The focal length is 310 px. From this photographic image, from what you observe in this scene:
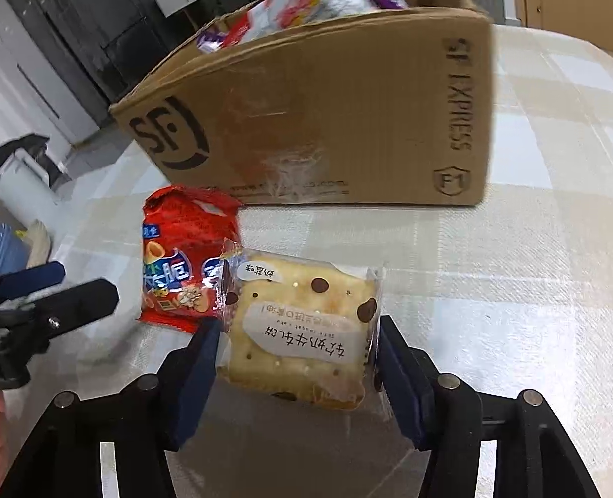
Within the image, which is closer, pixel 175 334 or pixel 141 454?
pixel 141 454

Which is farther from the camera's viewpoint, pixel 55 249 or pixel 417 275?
pixel 55 249

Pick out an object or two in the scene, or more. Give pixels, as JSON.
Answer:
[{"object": "clear-wrapped square biscuit pack", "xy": [303, 336]}]

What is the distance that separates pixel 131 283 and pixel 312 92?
0.624ft

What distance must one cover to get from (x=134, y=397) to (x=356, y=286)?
93 mm

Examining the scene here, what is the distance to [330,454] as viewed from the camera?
10.4 centimetres

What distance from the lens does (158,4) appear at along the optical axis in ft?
3.49

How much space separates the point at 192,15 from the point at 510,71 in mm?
1718

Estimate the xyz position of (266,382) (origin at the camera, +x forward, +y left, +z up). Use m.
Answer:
(0.107, 0.015, -0.051)

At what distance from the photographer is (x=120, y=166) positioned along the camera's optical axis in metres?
0.35

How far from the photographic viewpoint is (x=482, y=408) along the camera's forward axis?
6.6 cm

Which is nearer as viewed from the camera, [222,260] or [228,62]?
[228,62]

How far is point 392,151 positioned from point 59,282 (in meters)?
0.25

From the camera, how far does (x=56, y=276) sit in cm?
17.9

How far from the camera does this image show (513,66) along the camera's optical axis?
204 millimetres

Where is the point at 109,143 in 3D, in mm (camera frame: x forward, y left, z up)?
(1991, 1588, 858)

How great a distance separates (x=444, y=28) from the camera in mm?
72

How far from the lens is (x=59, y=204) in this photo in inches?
25.82
